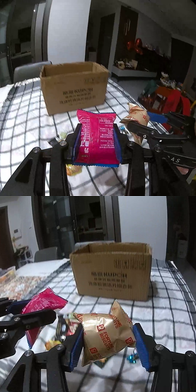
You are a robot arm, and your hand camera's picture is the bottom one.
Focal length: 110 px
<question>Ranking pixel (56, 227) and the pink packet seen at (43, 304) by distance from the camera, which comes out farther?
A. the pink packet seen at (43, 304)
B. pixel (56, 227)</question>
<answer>B</answer>
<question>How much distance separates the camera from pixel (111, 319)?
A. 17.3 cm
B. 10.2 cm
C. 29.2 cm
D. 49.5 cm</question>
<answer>B</answer>
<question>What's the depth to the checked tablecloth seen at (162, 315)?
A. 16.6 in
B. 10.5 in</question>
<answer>B</answer>
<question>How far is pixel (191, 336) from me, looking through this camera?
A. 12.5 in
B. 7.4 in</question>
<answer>B</answer>
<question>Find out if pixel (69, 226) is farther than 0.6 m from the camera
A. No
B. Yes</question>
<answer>B</answer>
